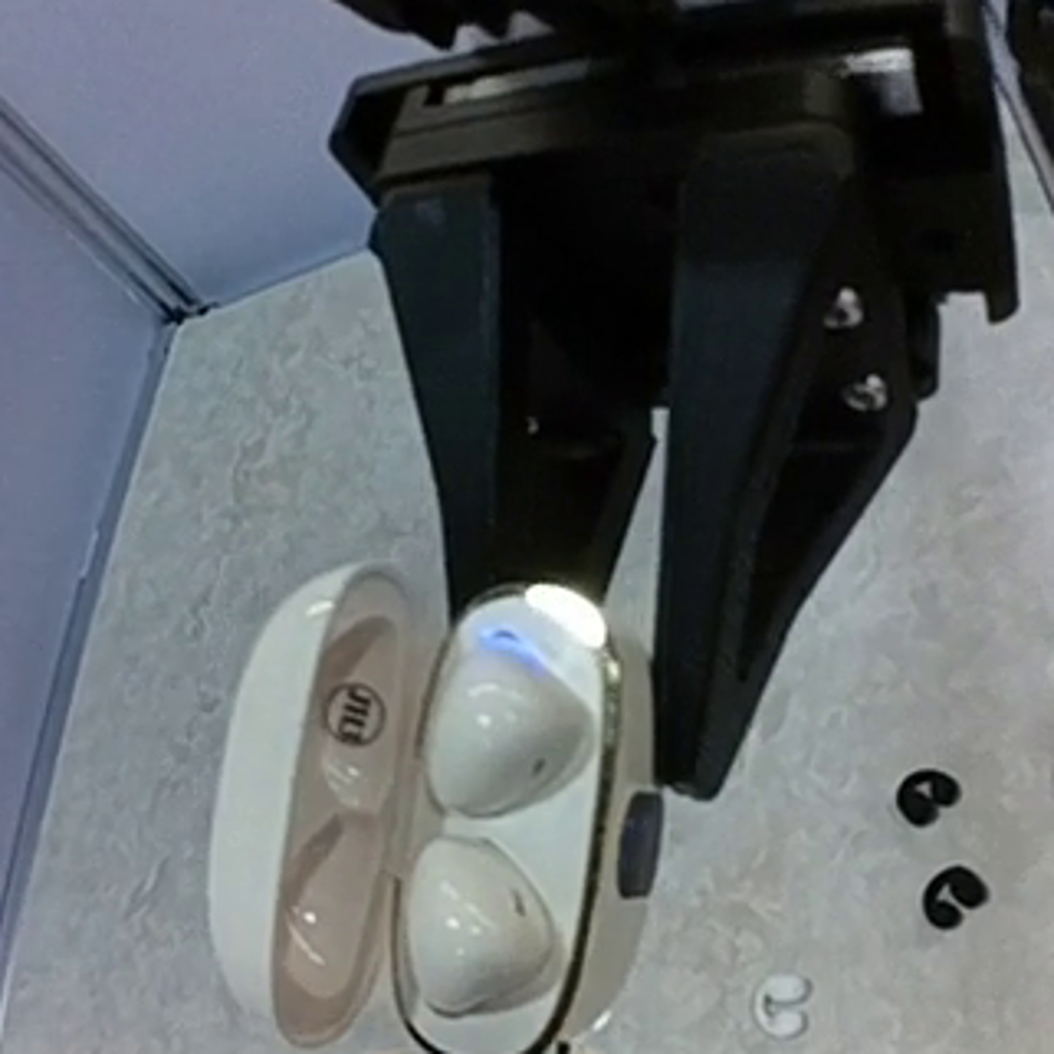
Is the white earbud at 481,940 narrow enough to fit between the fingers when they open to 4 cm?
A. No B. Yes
B. Yes
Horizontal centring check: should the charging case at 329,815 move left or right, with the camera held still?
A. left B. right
B. right
